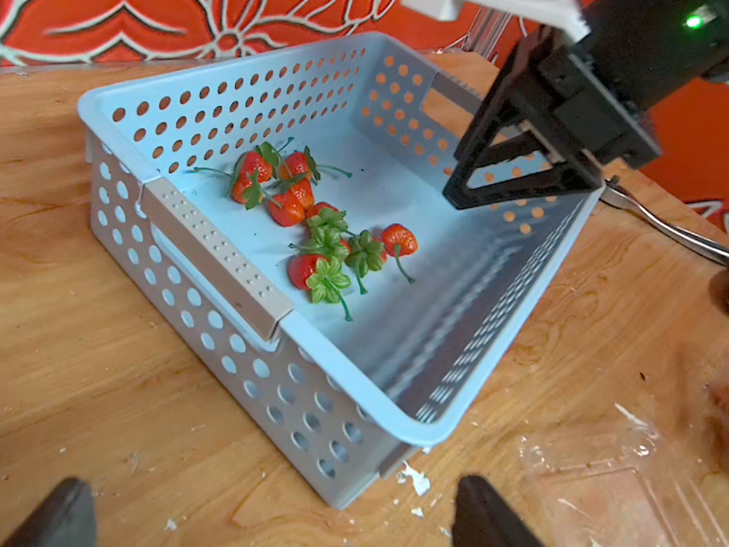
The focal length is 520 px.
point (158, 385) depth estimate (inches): 9.4
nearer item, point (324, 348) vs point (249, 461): point (324, 348)
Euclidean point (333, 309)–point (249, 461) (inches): 4.1
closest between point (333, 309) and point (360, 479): point (360, 479)
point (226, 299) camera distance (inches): 7.9
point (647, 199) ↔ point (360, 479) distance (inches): 20.7
